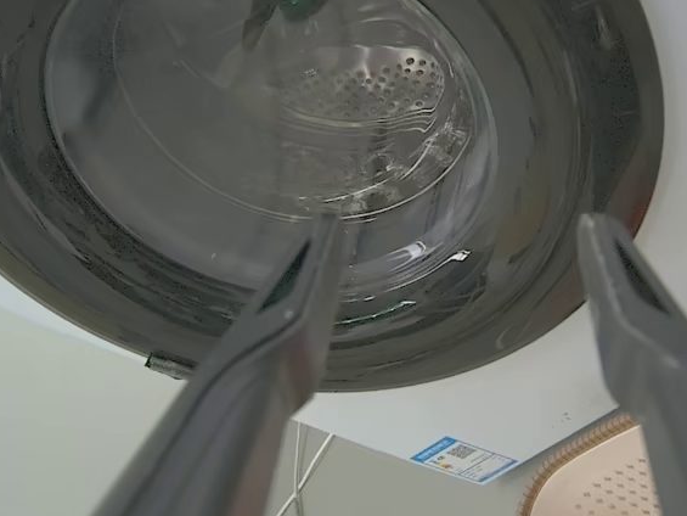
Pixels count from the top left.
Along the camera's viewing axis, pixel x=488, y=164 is 41.3 cm out.
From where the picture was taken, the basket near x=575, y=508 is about 53.9 cm away.
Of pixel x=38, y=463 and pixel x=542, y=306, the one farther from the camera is pixel x=38, y=463.
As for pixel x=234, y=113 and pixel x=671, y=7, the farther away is pixel x=234, y=113.
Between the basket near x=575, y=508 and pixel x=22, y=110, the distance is 54.1 cm.
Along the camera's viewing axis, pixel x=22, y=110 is 41.7 cm out.
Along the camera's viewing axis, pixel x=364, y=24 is 39.1 cm out.
